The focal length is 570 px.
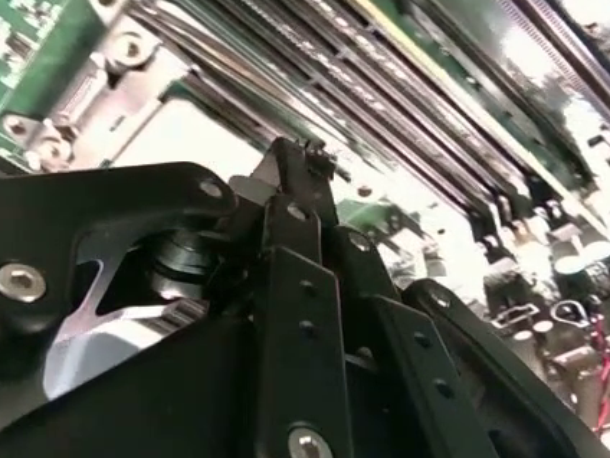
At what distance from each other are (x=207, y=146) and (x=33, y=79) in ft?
0.175

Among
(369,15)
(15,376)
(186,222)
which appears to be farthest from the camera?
(369,15)

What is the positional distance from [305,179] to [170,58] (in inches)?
1.83

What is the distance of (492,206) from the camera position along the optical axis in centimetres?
17.7

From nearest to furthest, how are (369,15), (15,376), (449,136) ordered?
1. (15,376)
2. (369,15)
3. (449,136)

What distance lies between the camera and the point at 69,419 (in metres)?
0.061

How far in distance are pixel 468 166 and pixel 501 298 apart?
6.4 cm

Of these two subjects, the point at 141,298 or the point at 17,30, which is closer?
the point at 141,298

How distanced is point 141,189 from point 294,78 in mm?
65

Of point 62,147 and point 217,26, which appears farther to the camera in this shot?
point 62,147

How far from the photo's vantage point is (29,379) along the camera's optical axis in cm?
7.1

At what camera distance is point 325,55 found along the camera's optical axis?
144mm

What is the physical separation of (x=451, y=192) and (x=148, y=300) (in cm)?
10.4

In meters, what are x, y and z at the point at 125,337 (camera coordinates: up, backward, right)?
(-0.046, -0.237, -0.076)

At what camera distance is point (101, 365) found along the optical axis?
0.223 m

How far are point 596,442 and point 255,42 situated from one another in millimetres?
110

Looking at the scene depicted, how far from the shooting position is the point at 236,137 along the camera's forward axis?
159 mm

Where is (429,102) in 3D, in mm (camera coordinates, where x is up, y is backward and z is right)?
(34, -155, 33)

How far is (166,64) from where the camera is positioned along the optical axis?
0.468 ft

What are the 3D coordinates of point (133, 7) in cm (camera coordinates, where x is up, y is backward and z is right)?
(5.5, -13.6, -4.3)

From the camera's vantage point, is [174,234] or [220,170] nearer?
[174,234]

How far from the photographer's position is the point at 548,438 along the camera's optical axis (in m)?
0.095

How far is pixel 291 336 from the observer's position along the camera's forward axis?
8.1cm
